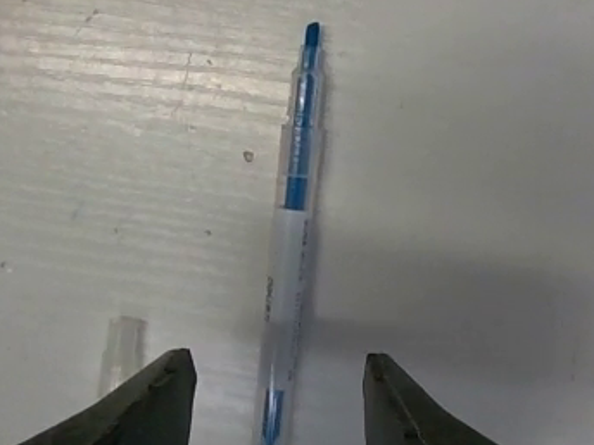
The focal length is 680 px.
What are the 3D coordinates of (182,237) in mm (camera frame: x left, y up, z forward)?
(30, -4, 181)

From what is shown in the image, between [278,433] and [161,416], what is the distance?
0.078 meters

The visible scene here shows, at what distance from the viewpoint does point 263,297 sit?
0.594ft

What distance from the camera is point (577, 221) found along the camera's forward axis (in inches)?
6.69

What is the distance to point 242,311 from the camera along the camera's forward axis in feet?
0.598

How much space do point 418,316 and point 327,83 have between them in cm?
6.4

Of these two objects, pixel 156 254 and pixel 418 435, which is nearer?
pixel 418 435

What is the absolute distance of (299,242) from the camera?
177mm

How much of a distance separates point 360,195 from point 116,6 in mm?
77

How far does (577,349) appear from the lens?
17.5 cm

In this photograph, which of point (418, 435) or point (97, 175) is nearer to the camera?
point (418, 435)

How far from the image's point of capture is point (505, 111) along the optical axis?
0.168 metres

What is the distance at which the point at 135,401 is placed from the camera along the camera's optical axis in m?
0.108

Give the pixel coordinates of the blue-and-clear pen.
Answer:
[290,244]

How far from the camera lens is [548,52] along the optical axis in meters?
0.165

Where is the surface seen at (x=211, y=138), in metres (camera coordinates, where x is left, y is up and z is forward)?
(0.022, 0.021, 0.176)

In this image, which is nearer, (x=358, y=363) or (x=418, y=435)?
(x=418, y=435)

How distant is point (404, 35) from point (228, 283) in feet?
0.253
